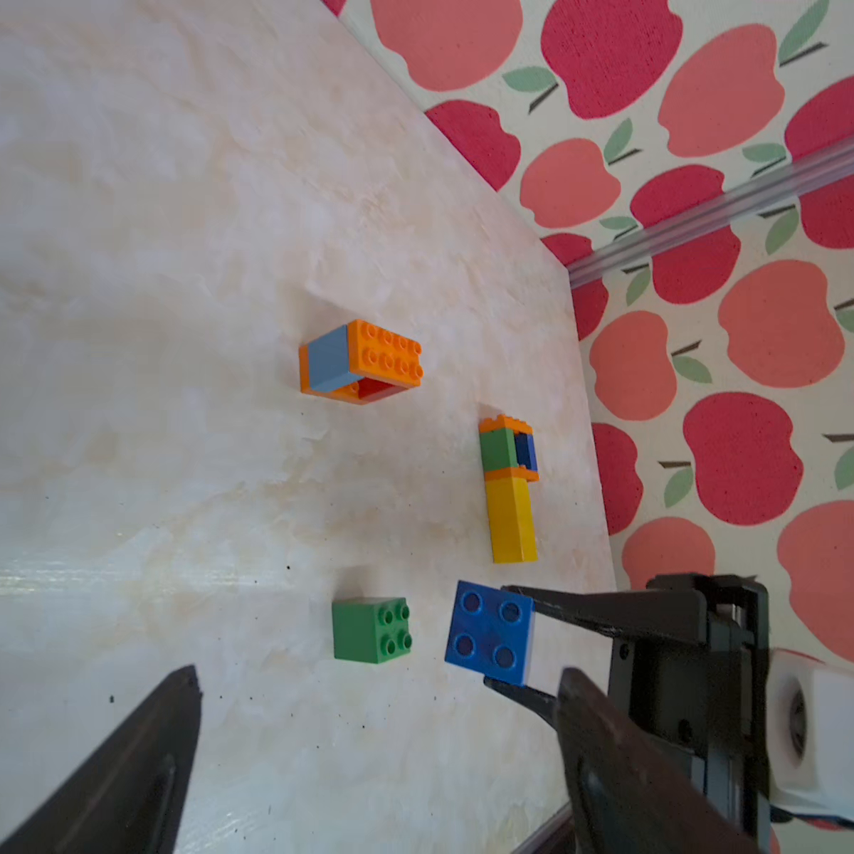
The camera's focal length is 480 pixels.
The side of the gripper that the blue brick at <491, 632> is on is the right.
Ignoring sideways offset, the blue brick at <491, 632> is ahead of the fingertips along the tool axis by 7.1 centimeters.
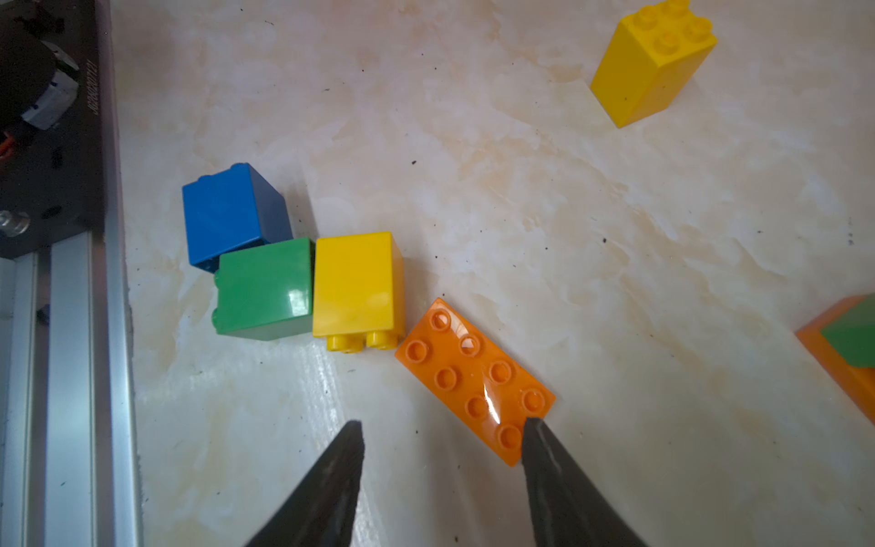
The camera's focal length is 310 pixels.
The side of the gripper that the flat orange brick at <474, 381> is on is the right.
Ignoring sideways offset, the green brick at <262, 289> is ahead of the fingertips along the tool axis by 4.4 centimeters.
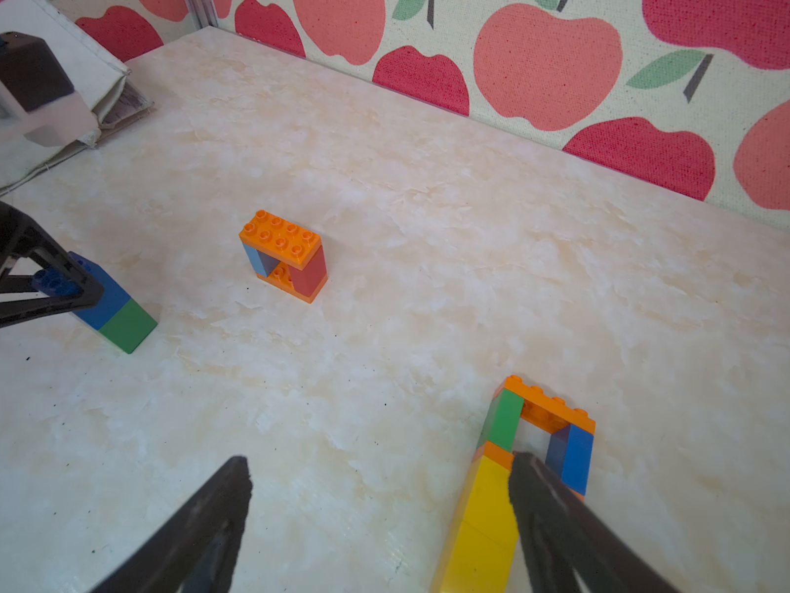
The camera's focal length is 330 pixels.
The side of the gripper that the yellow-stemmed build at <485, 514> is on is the right.
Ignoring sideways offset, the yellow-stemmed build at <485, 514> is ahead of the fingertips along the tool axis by 6.2 centimeters.
